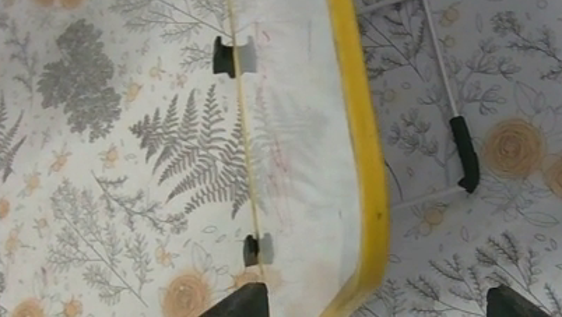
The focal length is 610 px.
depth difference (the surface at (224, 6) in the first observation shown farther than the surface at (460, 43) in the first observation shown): 12.1 cm
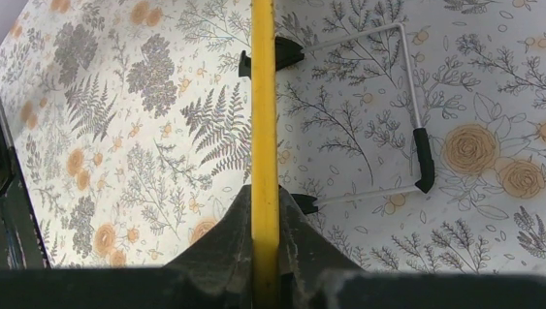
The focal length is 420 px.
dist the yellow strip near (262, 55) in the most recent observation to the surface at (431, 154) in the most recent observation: 25.2 cm
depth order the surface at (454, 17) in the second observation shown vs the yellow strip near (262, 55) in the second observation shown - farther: the surface at (454, 17) in the second observation shown
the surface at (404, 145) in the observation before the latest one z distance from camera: 40.2 cm
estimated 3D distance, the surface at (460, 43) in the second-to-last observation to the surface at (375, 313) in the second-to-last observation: 18.8 cm
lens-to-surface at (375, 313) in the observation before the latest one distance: 38.0 cm
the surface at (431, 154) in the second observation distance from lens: 32.5 cm
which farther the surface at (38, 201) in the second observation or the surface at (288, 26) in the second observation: the surface at (38, 201) in the second observation
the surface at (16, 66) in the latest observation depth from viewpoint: 79.7 cm
